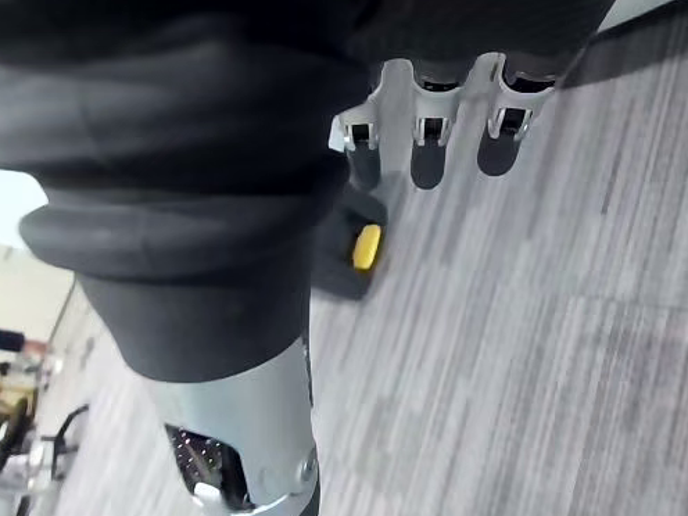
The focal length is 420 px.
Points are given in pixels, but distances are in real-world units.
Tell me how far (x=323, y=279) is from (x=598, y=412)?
62.1 cm

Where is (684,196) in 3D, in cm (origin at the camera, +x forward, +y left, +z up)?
(55.6, -47.0, 8.5)

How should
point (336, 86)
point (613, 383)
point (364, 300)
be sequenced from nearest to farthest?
point (336, 86) < point (613, 383) < point (364, 300)

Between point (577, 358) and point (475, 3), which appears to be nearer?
point (475, 3)

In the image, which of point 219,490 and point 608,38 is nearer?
point 219,490

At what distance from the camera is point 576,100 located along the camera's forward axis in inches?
29.59

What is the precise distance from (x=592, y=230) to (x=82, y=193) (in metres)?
0.73

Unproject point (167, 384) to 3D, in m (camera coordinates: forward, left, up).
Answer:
(0.062, 0.025, -0.018)

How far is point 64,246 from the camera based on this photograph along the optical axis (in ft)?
0.17

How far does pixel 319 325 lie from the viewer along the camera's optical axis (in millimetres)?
1182

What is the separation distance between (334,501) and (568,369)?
568 millimetres

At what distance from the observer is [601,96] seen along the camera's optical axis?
0.71m

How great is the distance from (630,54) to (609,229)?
0.32m

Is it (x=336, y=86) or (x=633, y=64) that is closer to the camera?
(x=336, y=86)

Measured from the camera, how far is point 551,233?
2.296 feet

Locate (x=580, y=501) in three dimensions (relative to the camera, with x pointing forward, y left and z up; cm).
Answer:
(52.7, -30.9, -31.8)

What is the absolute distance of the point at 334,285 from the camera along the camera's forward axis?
1021mm

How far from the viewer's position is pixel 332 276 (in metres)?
1.01

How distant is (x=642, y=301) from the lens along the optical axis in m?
0.55

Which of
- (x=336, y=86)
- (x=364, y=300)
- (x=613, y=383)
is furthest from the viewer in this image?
(x=364, y=300)

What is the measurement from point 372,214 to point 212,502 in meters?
1.02

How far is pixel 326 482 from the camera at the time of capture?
92.4 cm

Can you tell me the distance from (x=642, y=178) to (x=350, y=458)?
75.6 cm
